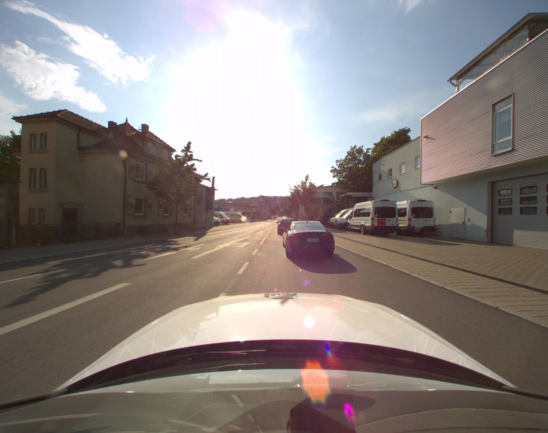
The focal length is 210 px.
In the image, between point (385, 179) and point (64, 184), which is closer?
point (64, 184)

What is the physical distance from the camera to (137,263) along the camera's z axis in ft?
23.8

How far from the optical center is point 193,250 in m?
10.0

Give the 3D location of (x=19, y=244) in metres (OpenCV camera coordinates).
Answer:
(-12.63, 1.41, 10.04)

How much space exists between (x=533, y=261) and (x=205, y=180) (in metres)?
21.0

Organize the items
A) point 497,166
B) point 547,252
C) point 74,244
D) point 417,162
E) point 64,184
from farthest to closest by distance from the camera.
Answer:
point 417,162 > point 64,184 > point 74,244 > point 497,166 > point 547,252

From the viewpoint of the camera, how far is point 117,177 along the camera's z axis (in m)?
15.4

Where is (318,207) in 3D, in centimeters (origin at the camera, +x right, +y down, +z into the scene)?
(618, -112, 3107)

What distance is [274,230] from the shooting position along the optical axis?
22436 mm

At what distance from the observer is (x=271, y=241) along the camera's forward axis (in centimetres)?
1301

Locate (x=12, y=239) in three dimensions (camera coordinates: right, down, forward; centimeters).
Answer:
(-1255, 113, 969)

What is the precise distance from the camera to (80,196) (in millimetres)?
15725

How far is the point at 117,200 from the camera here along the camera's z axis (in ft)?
50.3

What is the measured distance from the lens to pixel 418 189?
59.5 feet

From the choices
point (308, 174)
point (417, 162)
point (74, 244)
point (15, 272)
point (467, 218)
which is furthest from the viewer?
point (308, 174)

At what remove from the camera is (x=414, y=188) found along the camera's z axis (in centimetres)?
1869

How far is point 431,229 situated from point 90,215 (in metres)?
25.7

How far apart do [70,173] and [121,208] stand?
170 inches

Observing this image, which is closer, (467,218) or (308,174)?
(467,218)

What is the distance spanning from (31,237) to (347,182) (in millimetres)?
31610

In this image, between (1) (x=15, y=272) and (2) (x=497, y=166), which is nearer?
(1) (x=15, y=272)

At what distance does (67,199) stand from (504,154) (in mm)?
26858

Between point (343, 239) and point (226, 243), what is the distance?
7.31 metres
